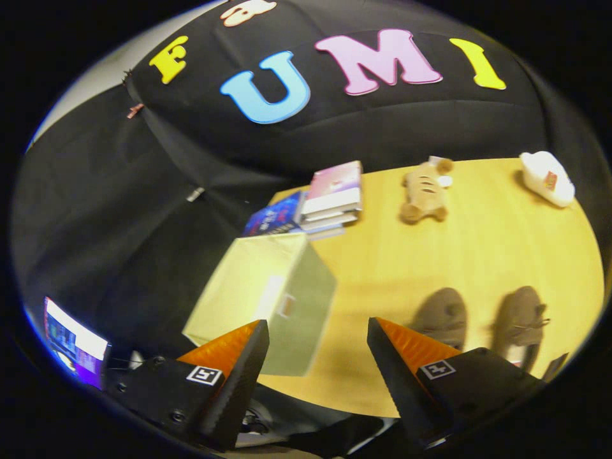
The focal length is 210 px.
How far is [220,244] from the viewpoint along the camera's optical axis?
3.686 feet

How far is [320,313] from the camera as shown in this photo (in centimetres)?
36.9

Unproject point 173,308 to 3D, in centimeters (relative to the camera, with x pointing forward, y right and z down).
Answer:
(84.7, -69.6, 45.7)

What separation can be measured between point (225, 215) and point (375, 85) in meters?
1.06

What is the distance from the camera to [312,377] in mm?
295

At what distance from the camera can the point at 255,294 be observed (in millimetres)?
489

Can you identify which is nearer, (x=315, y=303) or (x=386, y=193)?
(x=315, y=303)

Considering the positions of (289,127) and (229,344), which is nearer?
(229,344)

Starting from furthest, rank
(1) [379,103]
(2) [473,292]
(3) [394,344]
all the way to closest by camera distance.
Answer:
1. (1) [379,103]
2. (2) [473,292]
3. (3) [394,344]

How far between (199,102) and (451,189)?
1067mm

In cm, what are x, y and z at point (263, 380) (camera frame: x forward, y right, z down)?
(32.7, -9.8, 36.6)

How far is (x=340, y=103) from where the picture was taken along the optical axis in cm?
59.9

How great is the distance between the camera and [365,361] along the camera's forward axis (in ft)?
0.92

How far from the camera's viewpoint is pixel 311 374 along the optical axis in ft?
0.99

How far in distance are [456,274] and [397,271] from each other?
4.87 inches

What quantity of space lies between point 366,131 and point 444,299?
0.67 m

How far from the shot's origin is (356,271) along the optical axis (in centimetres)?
44.7

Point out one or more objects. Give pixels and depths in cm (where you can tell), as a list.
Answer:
- brown plush toy (424, 191): 43.9 cm
- pale green storage box (269, 299)
- lit screen (72, 344)
- wooden table (477, 255): 30.9 cm
